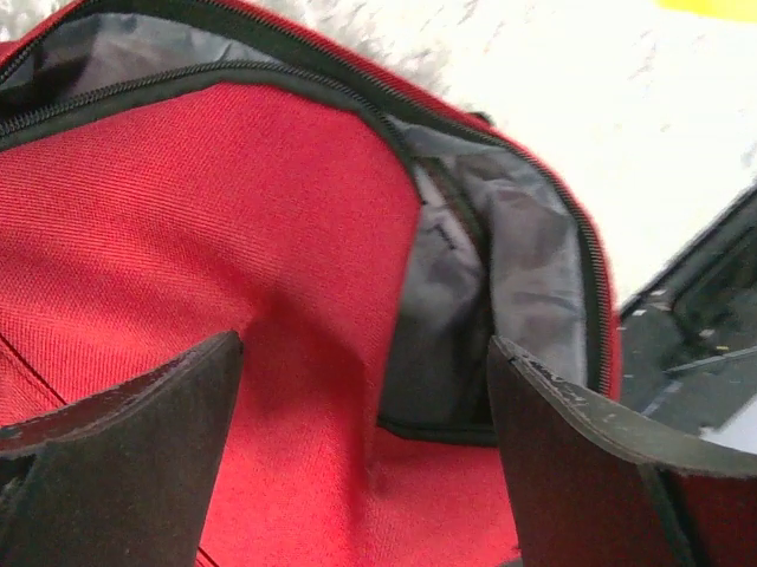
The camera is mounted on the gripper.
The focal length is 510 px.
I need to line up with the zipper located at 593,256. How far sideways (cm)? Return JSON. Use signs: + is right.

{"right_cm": 8.7}

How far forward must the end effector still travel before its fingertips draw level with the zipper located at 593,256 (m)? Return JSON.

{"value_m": 0.054}

